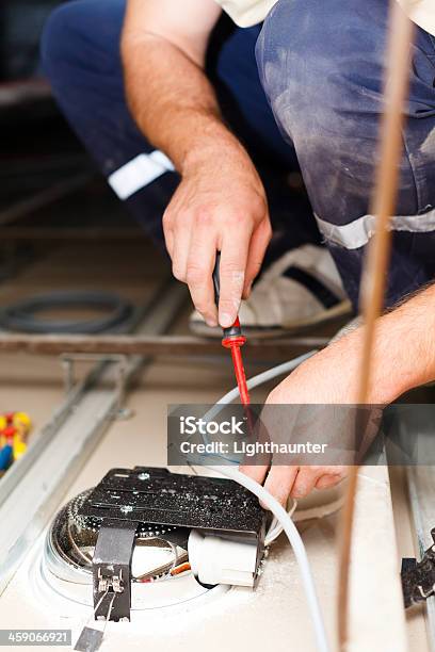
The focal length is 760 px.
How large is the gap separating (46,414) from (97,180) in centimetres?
312

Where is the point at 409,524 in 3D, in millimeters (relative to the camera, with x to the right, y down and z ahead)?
(245, 253, 970)

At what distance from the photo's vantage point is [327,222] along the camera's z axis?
1.07 m

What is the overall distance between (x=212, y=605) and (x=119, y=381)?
22.8 inches

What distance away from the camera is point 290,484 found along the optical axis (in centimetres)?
80

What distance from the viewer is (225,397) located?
925 millimetres

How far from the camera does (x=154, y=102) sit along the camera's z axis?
3.89 ft

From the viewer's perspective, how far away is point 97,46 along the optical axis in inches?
60.4

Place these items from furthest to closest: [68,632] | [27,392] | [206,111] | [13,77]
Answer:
[13,77] → [27,392] → [206,111] → [68,632]

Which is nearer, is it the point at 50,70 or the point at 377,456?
the point at 377,456

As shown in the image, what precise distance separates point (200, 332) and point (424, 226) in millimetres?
539

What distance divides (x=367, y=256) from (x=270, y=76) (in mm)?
277

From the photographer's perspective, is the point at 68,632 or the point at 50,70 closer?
the point at 68,632

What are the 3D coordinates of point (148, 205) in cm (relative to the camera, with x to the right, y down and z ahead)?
(-13, -24, 150)

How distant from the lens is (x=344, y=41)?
94cm

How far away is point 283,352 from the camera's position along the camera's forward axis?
1.33m

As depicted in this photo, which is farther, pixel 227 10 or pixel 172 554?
pixel 227 10

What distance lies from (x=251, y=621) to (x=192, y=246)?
415 millimetres

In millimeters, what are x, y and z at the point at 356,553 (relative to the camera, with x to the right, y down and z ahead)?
(129, 211, 707)

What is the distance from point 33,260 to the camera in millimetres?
2492

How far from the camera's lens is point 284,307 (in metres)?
1.43

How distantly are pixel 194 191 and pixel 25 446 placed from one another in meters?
0.50

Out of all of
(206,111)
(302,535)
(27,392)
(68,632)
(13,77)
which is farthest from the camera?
(13,77)
